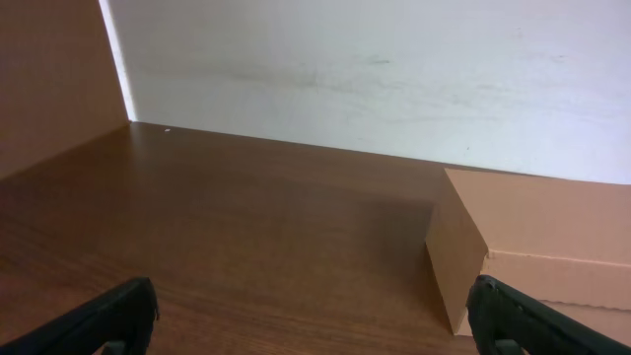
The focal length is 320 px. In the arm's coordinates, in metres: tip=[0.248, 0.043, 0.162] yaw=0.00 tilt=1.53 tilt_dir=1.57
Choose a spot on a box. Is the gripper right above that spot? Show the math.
Box: pixel (533, 231)
Spot straight below the gripper: below the picture
Gap right in the picture ≈ 0.176 m
Gap up in the picture ≈ 0.132 m
Picture right, in the arm's axes = (cos(yaw), sin(yaw)) = (cos(0.00), sin(0.00)) = (1.000, 0.000)
Picture up, in the arm's axes = (-sin(yaw), cos(yaw)) = (0.000, 1.000)
Move = gap right · picture right + gap up · picture up = 0.176 · (1.000, 0.000) + 0.132 · (0.000, 1.000) = (0.176, 0.132) m
Target = tip + move = (0.248, 0.043) + (0.176, 0.132) = (0.424, 0.175) m
Length of the move = √(0.176² + 0.132²) = 0.220 m
Lined up (within 0.02 m)? 0.220 ≥ 0.02, so no
